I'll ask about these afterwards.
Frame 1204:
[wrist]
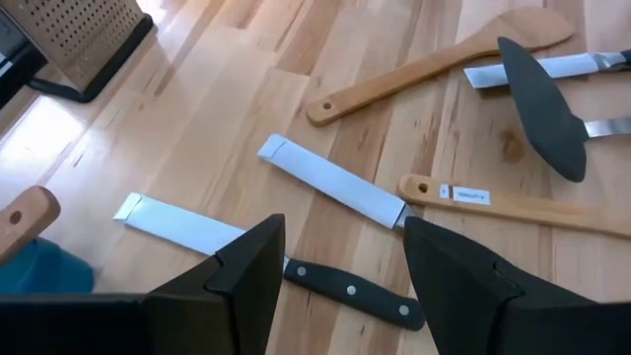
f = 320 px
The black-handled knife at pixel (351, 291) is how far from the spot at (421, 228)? 138 millimeters
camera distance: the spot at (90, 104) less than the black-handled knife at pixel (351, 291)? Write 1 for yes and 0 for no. 0
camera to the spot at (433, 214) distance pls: 257 millimeters
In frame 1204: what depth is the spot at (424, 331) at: 219 millimeters
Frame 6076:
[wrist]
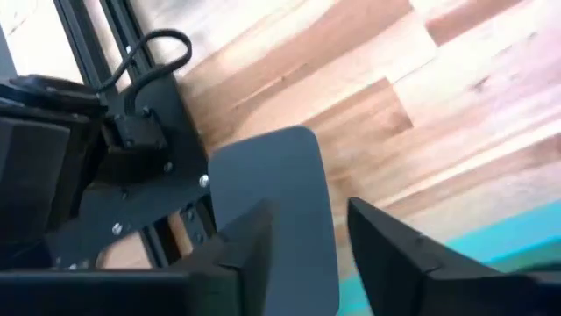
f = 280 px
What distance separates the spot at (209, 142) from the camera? 263 millimeters
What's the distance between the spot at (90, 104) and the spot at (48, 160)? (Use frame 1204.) 67 millimeters
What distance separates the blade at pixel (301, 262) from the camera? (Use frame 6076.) 162 millimeters
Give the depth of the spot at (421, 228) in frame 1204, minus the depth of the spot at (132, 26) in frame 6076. -180 millimeters
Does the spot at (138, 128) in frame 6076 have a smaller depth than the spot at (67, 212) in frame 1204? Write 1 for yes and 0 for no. 1
